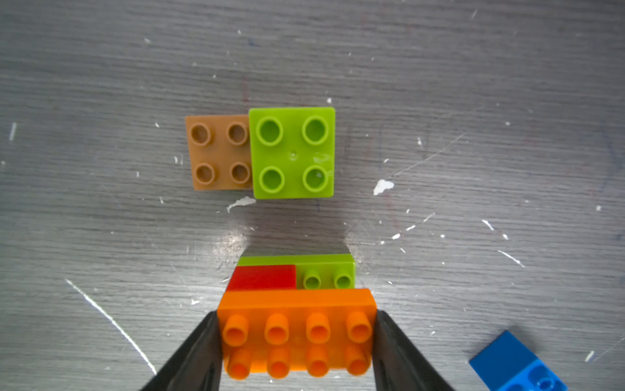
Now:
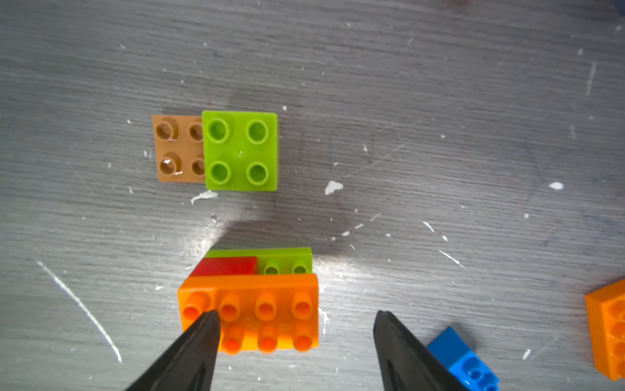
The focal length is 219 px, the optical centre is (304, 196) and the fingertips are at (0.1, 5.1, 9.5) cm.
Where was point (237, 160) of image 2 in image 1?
[291, 164]
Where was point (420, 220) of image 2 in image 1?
[478, 218]
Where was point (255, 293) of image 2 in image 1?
[305, 313]
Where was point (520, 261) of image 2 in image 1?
[588, 258]
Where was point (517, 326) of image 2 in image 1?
[580, 327]
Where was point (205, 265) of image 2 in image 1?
[240, 276]
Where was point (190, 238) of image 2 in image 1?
[227, 248]
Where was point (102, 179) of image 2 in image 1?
[130, 190]
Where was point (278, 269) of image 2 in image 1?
[319, 279]
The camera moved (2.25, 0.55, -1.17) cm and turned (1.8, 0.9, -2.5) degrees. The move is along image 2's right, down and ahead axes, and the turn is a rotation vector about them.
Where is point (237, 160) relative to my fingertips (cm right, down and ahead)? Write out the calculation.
Match in image 1: (291, 164)
Lens distortion: small
Without the rotation = (291, 164) rotated by (-1.8, -0.9, 2.5) degrees = (289, 170)
Disparity in x = 289 - 237 = 52 px
Pixels from centre = 289 - 304 = -15 px
Depth = (focal length * move right - pixels from centre * move ahead) / disparity = (219 * 2.25 - (-15) * (-1.17)) / 52 = (492.75 - 17.55) / 52 = 475.2 / 52 = 9.1 cm
Right of the camera = (x - centre x) * depth / focal length = (237 - 304) * 9.1 / 219 = -2.8 cm
Down from the camera = (y - centre y) * depth / focal length = (160 - 196) * 9.1 / 219 = -1.5 cm
Offset = (right, down, depth) - fingertips = (-2.8, -1.5, 9.1) - (0.1, 5.1, 9.5) = (-2.9, -6.6, -0.4) cm
If I closed now, would that point be between the fingertips? no
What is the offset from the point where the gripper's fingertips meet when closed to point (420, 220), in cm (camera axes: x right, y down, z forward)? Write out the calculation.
Match in image 1: (478, 218)
Lens distortion: small
Without the rotation = (478, 218) rotated by (-1.8, -0.9, 2.5) degrees = (472, 232)
Disparity in x = 472 - 420 = 52 px
Pixels from centre = 472 - 304 = 168 px
Depth = (focal length * move right - pixels from centre * move ahead) / disparity = (219 * 2.25 - 168 * (-1.17)) / 52 = (492.75 - (-196.56)) / 52 = 689.31 / 52 = 13.3 cm
Right of the camera = (x - centre x) * depth / focal length = (420 - 304) * 13.3 / 219 = 7.0 cm
Down from the camera = (y - centre y) * depth / focal length = (220 - 196) * 13.3 / 219 = 1.5 cm
Offset = (right, down, depth) - fingertips = (7.0, 1.5, 13.3) - (0.1, 5.1, 9.5) = (6.9, -3.6, 3.8) cm
If I closed now, would that point be between the fingertips? no
